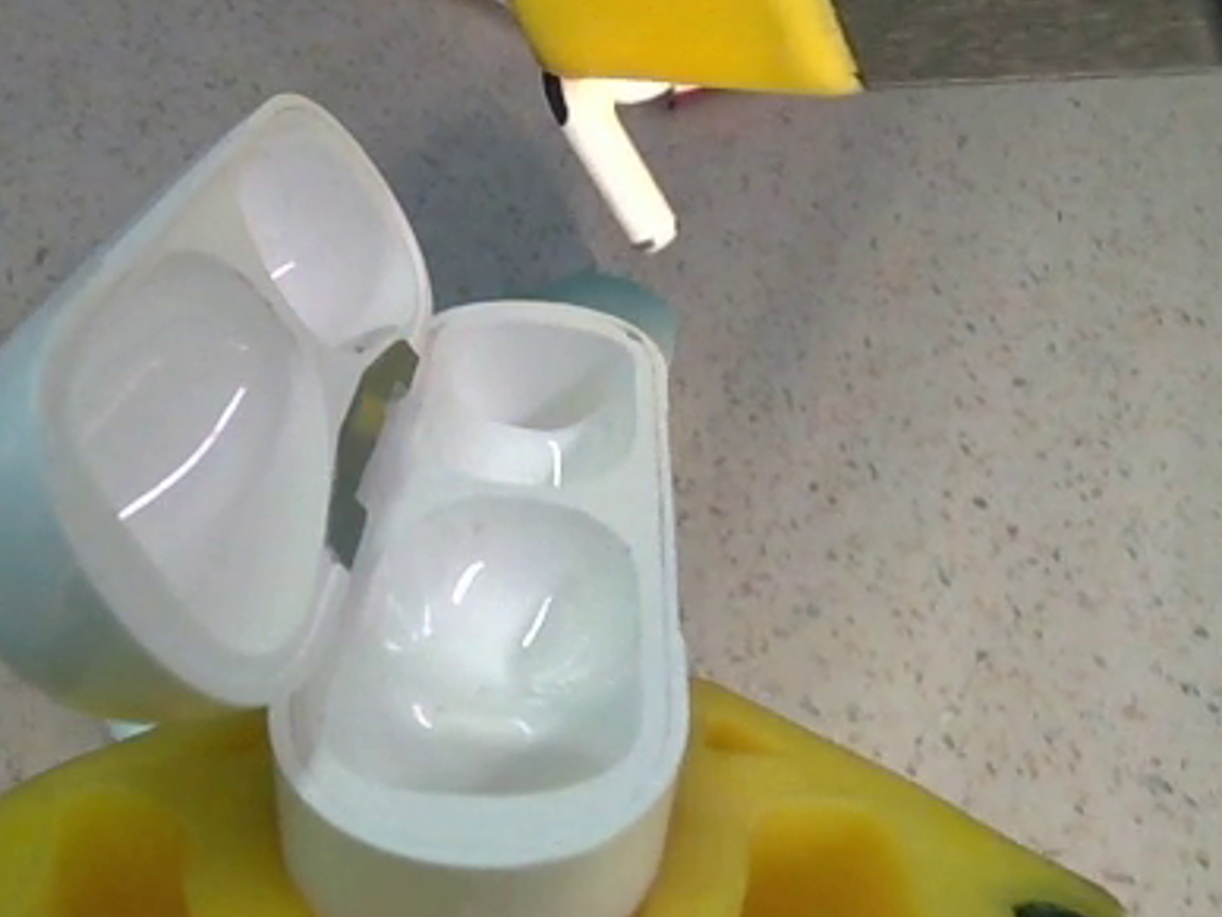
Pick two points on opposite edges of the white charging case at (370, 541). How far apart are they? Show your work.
Actual size: about 3.9 cm
Endpoints: (82, 271), (666, 818)
Size in the image = sqrt((666 - 82)^2 + (818 - 271)^2) = 800 px
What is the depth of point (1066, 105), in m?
0.455
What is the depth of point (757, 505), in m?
0.314
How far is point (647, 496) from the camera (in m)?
0.082
